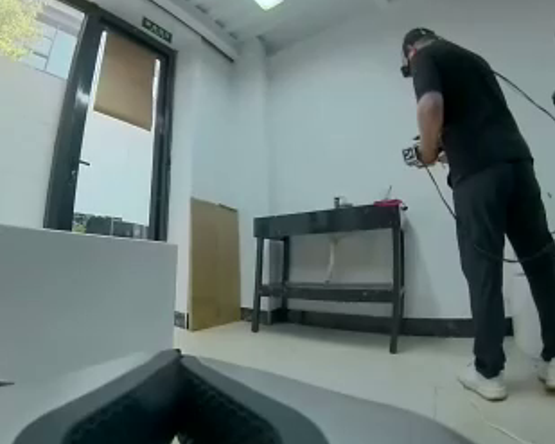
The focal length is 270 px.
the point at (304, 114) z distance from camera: 2.45 meters.
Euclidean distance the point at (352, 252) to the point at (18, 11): 3.10 meters.
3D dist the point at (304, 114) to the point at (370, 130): 0.62 meters.
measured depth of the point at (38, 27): 1.18 meters.
